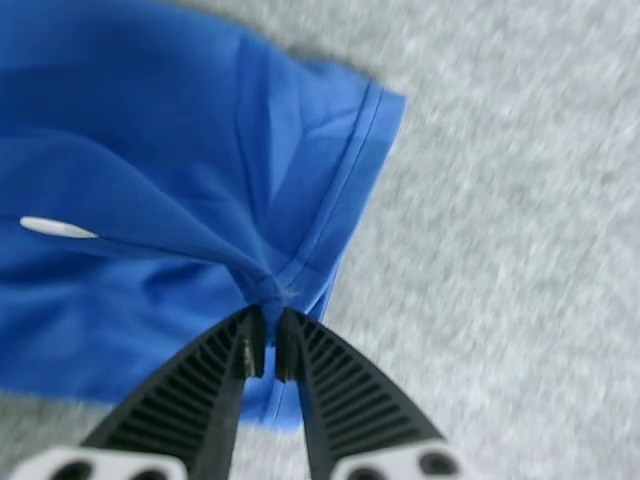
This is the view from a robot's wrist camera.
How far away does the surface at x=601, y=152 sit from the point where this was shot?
22.5 centimeters
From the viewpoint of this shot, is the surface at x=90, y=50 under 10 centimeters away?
no
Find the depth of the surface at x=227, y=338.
11.2 centimeters
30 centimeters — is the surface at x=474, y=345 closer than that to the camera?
yes
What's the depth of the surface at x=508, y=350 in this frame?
22.4 centimeters
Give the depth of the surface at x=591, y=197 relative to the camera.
22.5 centimeters
